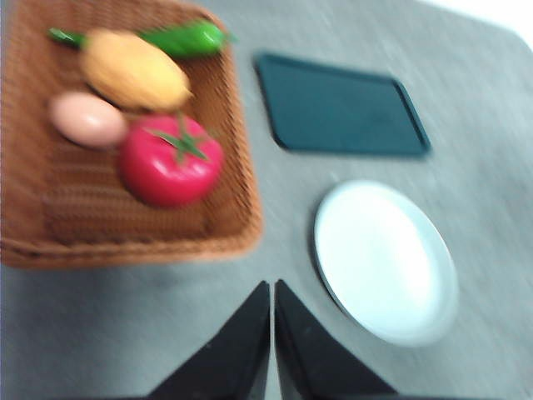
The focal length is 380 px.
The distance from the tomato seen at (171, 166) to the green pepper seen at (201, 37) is 16.5 cm.
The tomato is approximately 8.2 cm in width.
